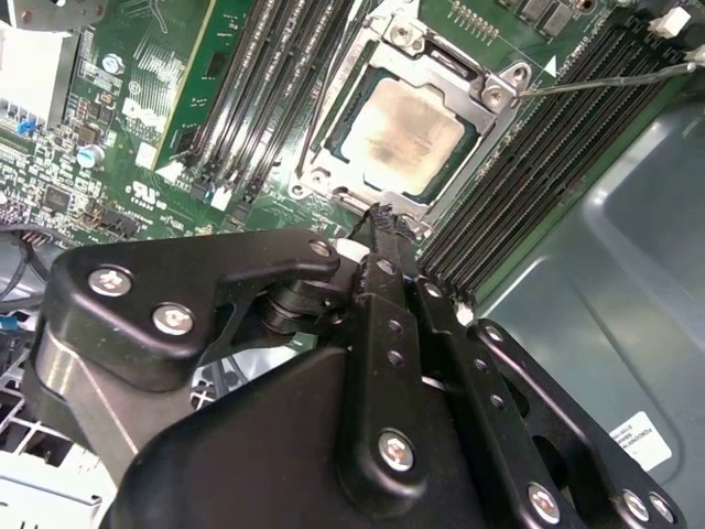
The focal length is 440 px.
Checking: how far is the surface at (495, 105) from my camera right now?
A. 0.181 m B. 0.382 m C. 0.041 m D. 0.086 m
A
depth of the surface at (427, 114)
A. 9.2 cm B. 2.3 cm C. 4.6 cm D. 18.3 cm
D
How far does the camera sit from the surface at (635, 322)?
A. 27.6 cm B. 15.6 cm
B
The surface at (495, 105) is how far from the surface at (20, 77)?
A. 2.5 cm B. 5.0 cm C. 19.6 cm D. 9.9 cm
C
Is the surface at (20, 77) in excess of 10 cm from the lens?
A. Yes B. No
A
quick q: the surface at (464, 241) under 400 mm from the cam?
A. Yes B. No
A
